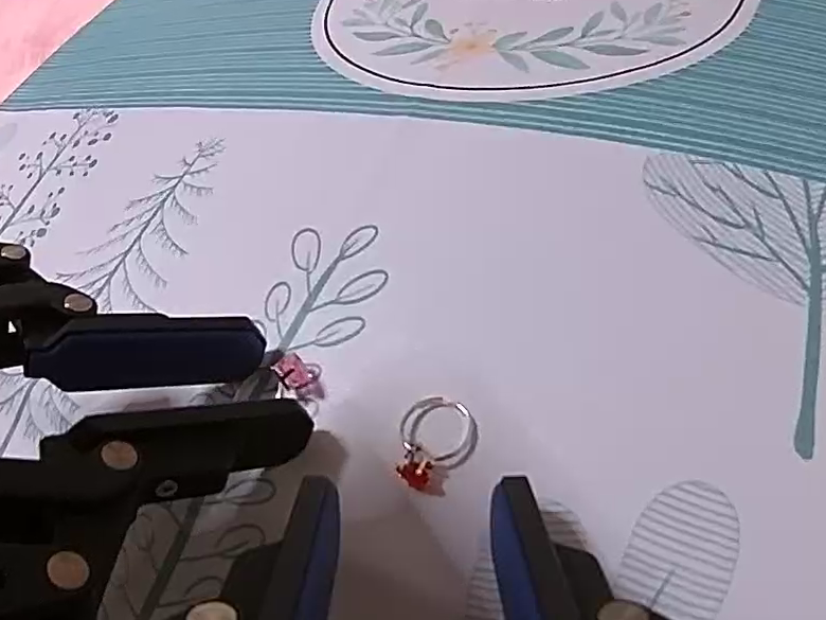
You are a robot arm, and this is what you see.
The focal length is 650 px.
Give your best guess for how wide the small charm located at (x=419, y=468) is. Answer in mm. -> 22
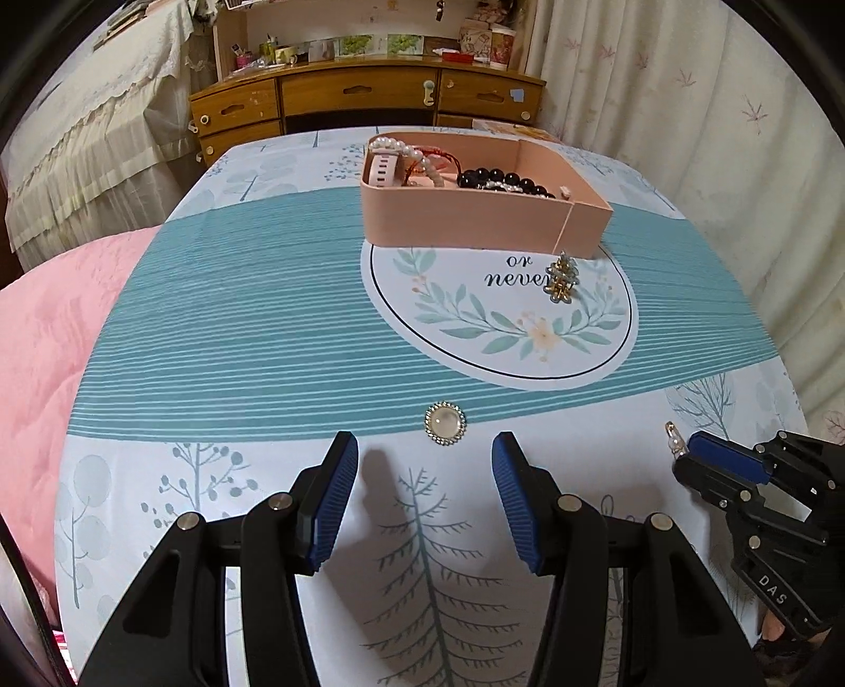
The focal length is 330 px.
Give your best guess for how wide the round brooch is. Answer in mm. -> 20
